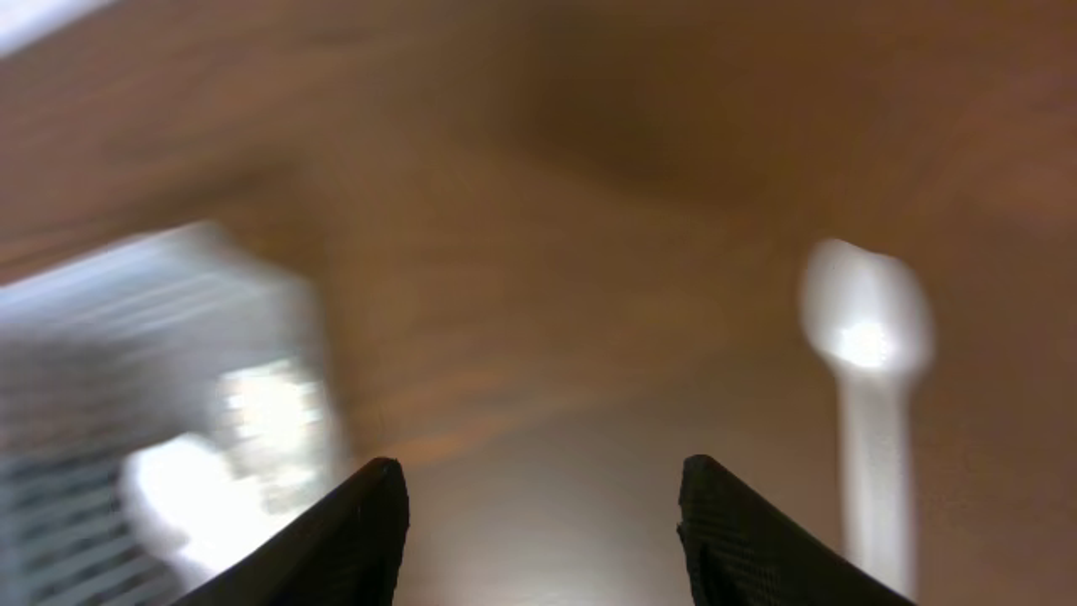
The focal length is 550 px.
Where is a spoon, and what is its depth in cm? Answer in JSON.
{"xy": [865, 312], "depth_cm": 26.3}
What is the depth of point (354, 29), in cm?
31.5
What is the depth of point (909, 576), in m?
0.25
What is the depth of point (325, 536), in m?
0.07
